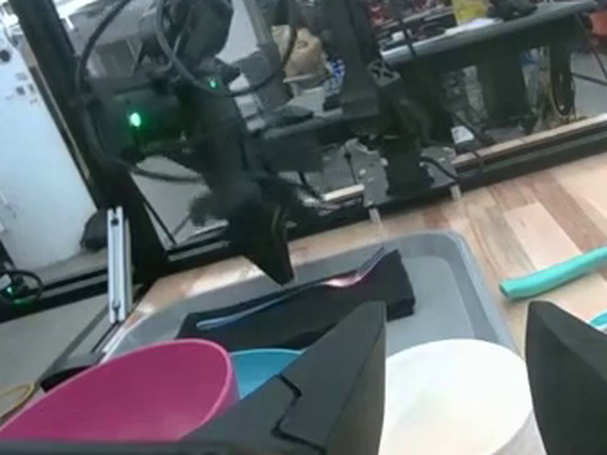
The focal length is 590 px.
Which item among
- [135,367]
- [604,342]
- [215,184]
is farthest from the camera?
[215,184]

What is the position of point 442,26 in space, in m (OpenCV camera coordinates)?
(0.330, -0.480, 1.348)

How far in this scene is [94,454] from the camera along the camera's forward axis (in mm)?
38

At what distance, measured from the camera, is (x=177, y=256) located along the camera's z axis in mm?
851

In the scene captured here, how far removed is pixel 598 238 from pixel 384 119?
0.954 feet

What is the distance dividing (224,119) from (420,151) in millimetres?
310

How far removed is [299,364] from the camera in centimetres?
7.9

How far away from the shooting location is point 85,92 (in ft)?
1.74

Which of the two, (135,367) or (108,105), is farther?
(108,105)

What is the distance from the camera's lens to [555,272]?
45.6 cm

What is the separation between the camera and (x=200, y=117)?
514mm

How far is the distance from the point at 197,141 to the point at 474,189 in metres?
0.38

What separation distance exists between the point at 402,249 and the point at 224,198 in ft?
0.70

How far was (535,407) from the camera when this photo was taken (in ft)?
0.31

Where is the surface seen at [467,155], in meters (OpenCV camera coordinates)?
(0.228, -0.100, 0.787)

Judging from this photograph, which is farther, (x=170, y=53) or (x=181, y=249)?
(x=181, y=249)

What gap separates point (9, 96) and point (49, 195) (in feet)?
2.05

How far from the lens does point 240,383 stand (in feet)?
1.50

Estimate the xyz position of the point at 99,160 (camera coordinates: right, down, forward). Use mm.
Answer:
(-254, -85, 792)

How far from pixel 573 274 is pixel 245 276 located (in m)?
0.40

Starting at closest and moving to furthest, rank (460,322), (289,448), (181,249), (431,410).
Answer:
(289,448) → (431,410) → (460,322) → (181,249)

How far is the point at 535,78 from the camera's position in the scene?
4.992ft

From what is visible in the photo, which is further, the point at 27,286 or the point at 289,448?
the point at 27,286
